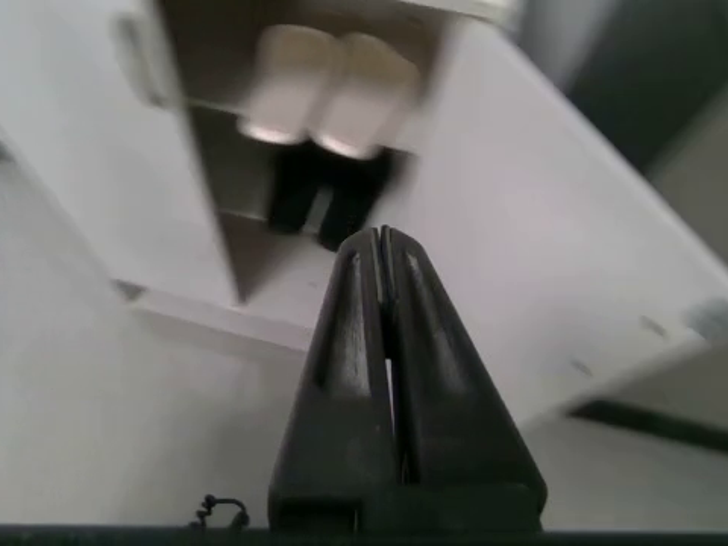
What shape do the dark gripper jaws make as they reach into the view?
They form a long wedge that tapers to a narrow, rounded tip.
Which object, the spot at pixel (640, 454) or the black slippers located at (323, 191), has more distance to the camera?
spot at pixel (640, 454)
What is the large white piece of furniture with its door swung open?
A cabinet
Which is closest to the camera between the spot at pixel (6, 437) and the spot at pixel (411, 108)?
spot at pixel (411, 108)
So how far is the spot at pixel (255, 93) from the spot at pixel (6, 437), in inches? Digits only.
36.3
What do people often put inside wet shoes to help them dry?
Crumpled newspaper
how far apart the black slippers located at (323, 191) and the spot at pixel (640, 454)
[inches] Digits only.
34.1
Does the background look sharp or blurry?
Blurry
